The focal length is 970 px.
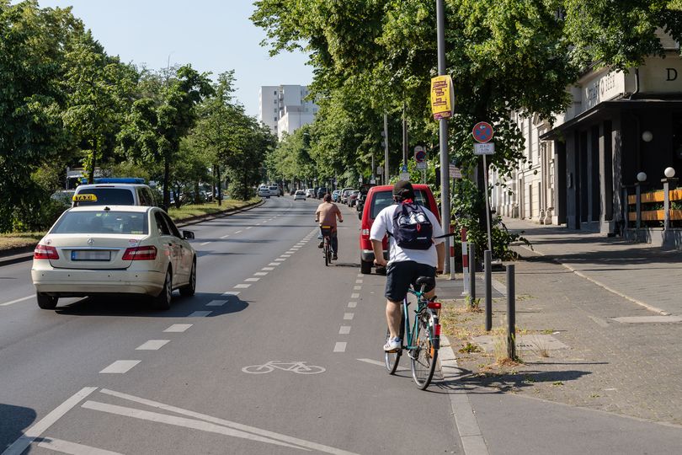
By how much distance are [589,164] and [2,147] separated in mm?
20937

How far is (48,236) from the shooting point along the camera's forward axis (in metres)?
13.9

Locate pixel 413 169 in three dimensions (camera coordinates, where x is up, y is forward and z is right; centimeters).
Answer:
(237, 3962, 299)

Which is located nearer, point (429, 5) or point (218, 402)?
point (218, 402)

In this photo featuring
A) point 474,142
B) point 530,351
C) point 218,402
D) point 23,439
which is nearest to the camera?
point 23,439

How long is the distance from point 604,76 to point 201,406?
28656 mm

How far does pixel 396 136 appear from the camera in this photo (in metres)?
62.0

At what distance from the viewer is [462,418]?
7059mm

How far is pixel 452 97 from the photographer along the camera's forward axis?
1822 cm

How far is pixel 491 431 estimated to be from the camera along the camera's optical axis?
21.7 ft

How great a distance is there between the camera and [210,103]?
79875 mm

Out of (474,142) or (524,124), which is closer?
(474,142)

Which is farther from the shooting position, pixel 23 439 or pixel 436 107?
pixel 436 107

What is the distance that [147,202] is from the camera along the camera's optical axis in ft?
77.8

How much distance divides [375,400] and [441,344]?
8.99ft

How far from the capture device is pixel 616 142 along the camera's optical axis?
103 feet

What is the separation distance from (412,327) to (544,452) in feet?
9.03

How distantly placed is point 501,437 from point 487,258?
432 cm

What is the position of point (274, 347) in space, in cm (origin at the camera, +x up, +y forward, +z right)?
(-131, 1057, -72)

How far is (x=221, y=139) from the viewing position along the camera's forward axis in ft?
258

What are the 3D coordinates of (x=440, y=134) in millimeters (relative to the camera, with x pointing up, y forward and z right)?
(1816, 18844, 1948)

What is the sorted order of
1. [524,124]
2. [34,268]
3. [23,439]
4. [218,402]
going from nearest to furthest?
[23,439] < [218,402] < [34,268] < [524,124]

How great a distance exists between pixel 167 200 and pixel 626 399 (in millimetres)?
49893
